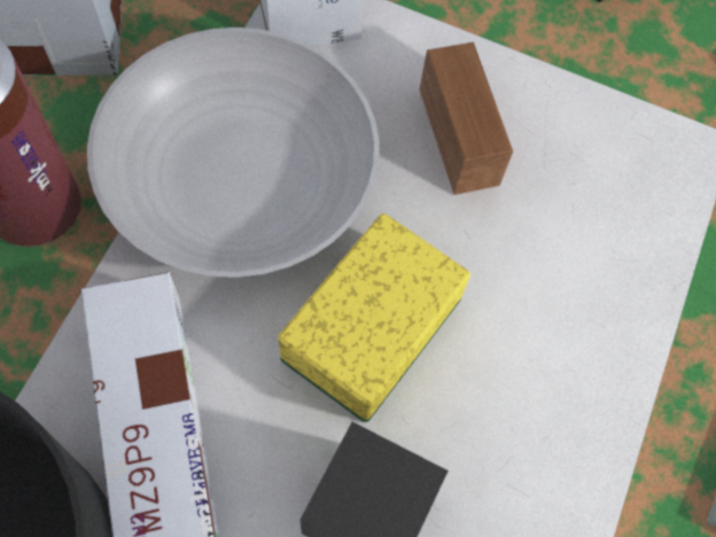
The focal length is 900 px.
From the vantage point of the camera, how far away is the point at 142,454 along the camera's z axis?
1.427ft

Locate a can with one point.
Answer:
[0,141]

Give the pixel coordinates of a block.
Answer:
(465, 118)

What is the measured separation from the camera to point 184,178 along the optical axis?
1.758 feet

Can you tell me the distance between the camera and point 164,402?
0.446 metres

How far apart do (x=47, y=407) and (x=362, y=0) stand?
299 mm

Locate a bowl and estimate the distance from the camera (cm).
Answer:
(233, 152), 54.5 cm

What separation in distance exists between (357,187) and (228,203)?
78mm

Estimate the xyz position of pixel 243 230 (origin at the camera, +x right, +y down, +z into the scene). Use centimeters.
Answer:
(-6.6, -2.2, 52.4)

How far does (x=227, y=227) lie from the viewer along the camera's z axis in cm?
52.4

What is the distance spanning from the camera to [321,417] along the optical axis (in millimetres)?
486

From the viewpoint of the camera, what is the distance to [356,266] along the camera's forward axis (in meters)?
0.480

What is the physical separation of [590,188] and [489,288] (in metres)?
0.096

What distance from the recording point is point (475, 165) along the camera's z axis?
51.5cm

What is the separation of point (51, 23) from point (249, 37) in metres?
0.112

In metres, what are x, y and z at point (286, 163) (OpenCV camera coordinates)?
(-0.043, -0.063, 0.543)

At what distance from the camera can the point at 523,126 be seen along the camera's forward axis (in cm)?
56.6
